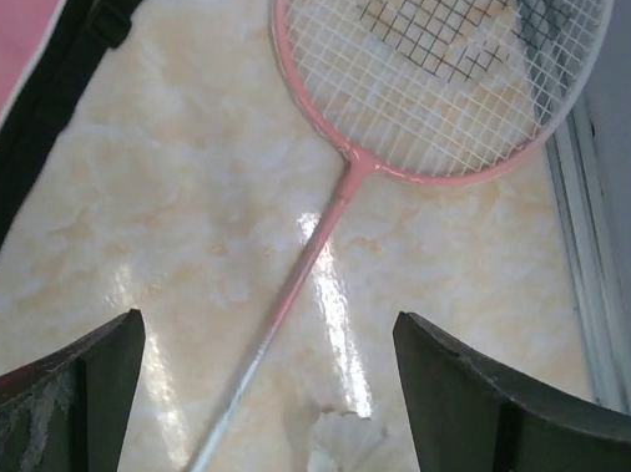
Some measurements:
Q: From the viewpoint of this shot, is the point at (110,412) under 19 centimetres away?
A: Yes.
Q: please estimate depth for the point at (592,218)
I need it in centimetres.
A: 32.9 centimetres, roughly.
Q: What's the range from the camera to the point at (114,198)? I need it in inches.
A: Approximately 10.8 inches.
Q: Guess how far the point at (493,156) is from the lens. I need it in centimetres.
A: It's roughly 31.1 centimetres from the lens.
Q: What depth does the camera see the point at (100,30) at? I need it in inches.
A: Close to 10.3 inches.
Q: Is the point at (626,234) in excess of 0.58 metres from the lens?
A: No.
